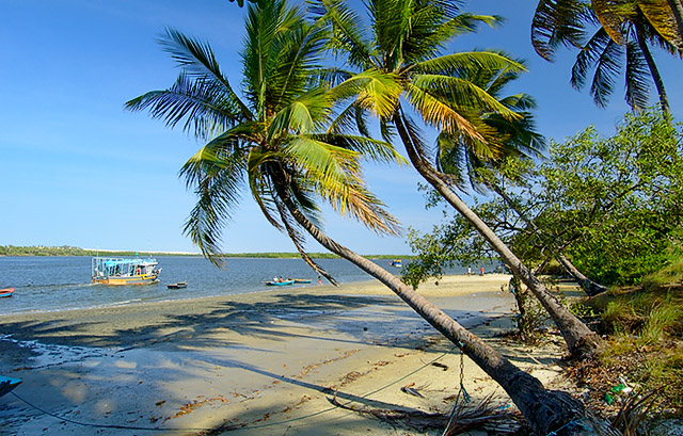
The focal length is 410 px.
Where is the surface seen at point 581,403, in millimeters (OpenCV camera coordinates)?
(2612, 2025, 4426)

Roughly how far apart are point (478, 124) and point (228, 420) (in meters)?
6.59

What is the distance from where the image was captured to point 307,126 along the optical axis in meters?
5.19

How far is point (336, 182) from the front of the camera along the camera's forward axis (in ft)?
16.5

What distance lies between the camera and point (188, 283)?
42.6 m

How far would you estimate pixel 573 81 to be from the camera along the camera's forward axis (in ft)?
37.8

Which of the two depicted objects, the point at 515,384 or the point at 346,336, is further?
the point at 346,336

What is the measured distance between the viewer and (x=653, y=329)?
292 inches

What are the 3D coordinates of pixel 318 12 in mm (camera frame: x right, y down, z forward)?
(-432, -3875, 7637)

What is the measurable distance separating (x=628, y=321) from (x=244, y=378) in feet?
26.9

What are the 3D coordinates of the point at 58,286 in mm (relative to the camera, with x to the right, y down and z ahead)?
(-24714, 5957, 35406)

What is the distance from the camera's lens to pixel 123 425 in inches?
236

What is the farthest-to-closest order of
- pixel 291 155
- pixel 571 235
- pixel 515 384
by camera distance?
pixel 571 235 > pixel 291 155 > pixel 515 384

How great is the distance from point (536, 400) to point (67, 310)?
76.2 ft

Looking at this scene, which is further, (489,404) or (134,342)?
(134,342)

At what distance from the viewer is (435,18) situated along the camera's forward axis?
741cm

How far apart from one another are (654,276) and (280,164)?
9.24 meters

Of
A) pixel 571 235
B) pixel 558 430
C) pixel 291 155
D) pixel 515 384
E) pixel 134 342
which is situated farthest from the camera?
pixel 134 342

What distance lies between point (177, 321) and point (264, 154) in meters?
13.1

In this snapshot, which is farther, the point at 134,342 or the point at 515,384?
the point at 134,342

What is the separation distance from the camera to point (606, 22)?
280 inches

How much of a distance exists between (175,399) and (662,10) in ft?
36.6

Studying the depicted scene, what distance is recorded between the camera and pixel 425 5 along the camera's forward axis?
737cm
